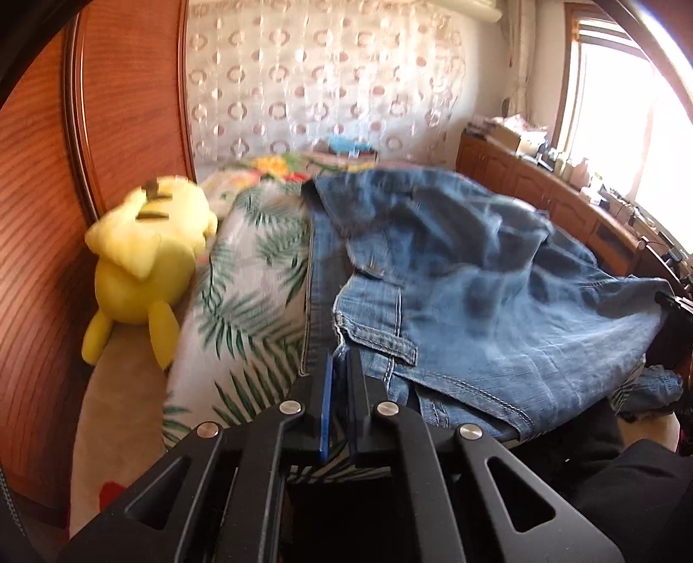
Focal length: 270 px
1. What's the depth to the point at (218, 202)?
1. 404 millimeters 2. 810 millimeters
2
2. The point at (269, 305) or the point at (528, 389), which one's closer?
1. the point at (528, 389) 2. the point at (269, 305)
1
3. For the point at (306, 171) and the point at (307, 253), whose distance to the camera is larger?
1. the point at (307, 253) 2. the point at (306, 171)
2
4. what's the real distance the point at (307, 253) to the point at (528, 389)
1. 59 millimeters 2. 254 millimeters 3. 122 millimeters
2
